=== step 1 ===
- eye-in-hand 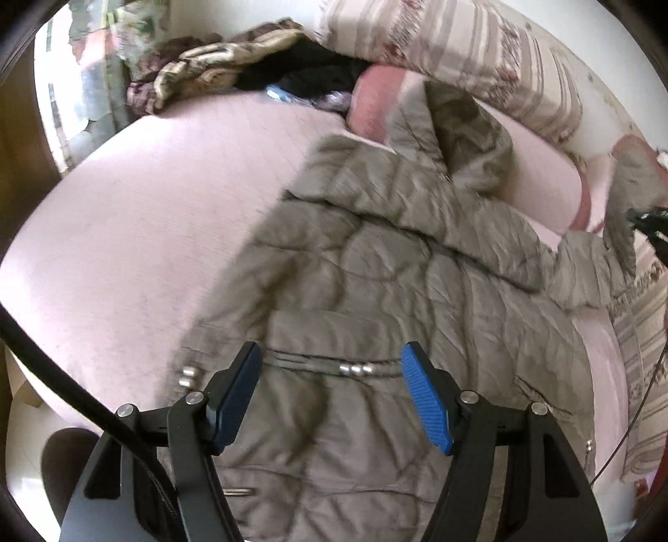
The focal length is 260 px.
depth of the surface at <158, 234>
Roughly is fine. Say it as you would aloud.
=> twenty-six centimetres
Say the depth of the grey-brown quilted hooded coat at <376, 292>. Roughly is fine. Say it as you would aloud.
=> twenty-five centimetres
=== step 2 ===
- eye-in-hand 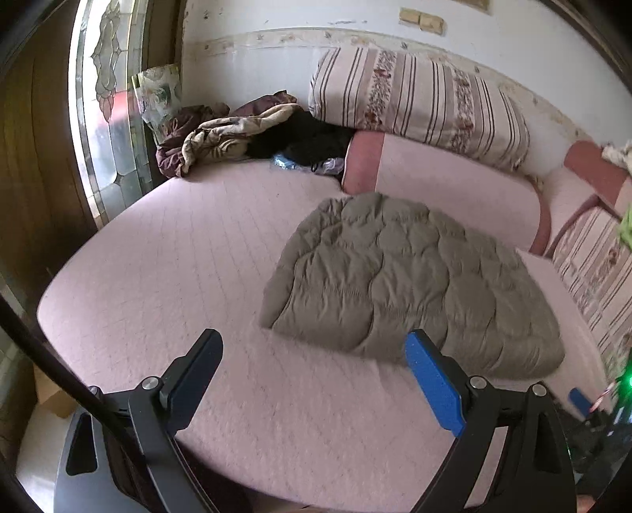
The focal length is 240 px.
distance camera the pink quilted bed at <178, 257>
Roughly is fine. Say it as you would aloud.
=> forty-one centimetres
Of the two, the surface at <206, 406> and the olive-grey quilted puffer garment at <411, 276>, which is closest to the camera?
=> the surface at <206, 406>
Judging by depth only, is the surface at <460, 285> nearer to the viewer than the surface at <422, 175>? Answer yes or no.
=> yes
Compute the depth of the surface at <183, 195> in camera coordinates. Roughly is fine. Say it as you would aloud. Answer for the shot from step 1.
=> thirty centimetres
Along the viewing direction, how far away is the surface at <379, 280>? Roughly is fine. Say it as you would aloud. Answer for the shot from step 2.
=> twenty-nine centimetres
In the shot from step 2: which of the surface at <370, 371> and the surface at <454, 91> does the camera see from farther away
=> the surface at <454, 91>
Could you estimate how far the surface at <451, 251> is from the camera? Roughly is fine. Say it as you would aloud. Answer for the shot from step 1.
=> thirty-three centimetres
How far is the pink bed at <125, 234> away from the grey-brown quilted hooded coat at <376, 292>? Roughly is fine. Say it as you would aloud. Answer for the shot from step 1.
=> thirty-two centimetres
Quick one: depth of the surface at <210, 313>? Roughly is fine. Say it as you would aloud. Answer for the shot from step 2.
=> thirty-three centimetres
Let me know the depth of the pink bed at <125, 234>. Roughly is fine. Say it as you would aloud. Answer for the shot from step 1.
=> twenty-five centimetres
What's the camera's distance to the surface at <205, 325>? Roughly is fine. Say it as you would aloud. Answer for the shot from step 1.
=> nineteen centimetres
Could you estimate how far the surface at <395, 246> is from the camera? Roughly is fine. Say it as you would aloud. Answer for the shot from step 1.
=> twenty-nine centimetres
